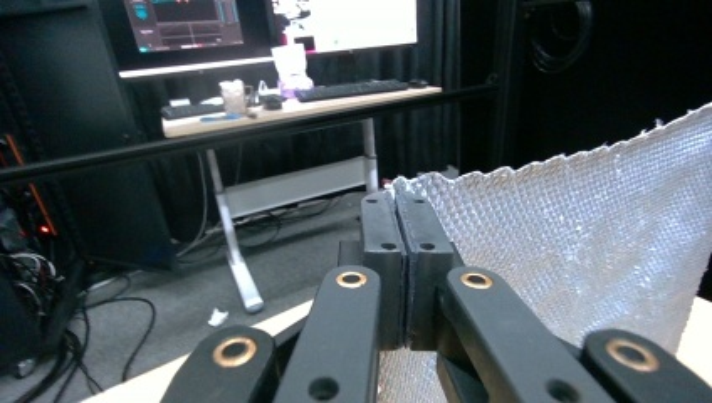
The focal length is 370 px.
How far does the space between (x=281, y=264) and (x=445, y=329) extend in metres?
1.70

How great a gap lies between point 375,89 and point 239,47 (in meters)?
0.57

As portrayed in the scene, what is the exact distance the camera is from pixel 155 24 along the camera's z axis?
1.26 meters

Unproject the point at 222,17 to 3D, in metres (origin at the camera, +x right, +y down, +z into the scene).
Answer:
(-0.507, -0.699, 1.373)

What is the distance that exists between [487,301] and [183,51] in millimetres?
1542

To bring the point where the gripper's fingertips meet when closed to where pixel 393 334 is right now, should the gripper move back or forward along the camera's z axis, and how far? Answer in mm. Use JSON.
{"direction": "back", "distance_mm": 29}

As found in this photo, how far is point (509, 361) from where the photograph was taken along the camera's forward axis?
53 millimetres

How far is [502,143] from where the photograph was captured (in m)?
1.40

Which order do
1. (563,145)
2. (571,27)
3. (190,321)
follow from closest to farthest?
1. (571,27)
2. (563,145)
3. (190,321)

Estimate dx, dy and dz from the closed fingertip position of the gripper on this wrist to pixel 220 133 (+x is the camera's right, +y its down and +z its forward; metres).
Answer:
(-0.364, -0.186, 0.837)

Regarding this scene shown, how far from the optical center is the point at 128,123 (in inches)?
49.14

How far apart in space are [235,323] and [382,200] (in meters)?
1.43

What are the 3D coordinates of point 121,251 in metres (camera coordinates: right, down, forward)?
(-1.000, 0.209, 1.543)

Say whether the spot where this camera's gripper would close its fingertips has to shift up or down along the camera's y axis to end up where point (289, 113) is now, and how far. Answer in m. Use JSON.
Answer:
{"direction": "up", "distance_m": 0.292}

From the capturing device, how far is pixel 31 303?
1.25 m

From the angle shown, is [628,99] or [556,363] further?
[628,99]

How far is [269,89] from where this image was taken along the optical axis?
1.54 m

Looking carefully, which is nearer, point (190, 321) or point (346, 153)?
point (190, 321)

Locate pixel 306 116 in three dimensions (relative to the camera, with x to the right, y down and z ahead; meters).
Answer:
(-0.147, -0.251, 1.072)

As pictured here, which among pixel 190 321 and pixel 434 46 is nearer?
pixel 190 321

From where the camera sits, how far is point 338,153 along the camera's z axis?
7.237ft

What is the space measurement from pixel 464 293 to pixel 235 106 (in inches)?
46.99

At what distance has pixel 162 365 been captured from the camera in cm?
123.2

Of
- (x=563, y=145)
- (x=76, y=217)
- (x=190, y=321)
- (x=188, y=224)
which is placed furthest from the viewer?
(x=188, y=224)

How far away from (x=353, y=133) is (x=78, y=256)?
1.52 m

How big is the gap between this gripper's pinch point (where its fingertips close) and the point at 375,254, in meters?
0.03

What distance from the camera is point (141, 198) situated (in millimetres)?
1360
